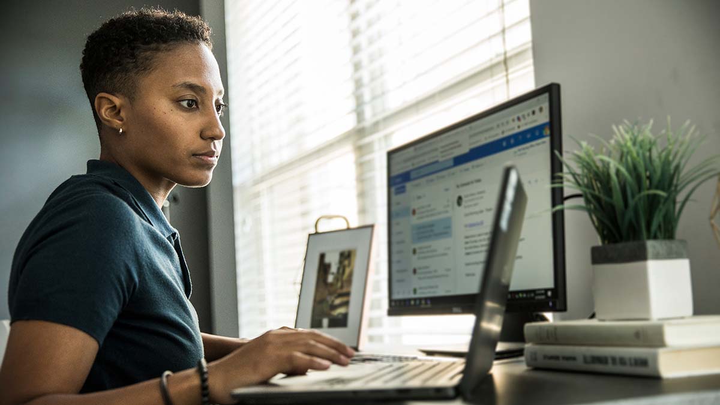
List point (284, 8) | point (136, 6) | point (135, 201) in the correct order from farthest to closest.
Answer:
point (136, 6) > point (284, 8) > point (135, 201)

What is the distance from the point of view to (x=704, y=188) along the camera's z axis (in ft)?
3.51

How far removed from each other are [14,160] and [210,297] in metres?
1.10

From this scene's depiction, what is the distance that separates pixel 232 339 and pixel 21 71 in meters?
2.30

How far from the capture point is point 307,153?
8.91 ft

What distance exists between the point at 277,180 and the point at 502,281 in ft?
7.44

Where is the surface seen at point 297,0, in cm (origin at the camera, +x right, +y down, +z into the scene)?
(-26, -82, 282)

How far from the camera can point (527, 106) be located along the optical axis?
1.16 metres

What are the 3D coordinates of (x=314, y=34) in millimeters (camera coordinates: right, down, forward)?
(-174, -647, 2668)

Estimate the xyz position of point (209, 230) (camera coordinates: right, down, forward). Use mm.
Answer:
(-734, 137, 3369)

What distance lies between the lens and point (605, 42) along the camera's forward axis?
1.26 metres

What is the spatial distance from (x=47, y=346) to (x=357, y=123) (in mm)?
1657

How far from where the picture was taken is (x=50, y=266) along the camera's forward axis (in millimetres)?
889

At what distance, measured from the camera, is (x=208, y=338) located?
1514mm

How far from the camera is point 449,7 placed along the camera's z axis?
1877 mm

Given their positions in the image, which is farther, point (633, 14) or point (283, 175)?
point (283, 175)

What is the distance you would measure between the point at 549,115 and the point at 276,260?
2.01 metres

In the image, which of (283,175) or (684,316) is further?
(283,175)

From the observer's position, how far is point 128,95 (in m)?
1.31

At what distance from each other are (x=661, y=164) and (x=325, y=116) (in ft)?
6.10

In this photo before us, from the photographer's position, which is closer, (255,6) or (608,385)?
(608,385)

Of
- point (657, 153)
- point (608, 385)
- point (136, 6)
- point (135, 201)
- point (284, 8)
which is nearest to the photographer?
point (608, 385)

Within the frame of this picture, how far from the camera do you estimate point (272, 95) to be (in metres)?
3.04
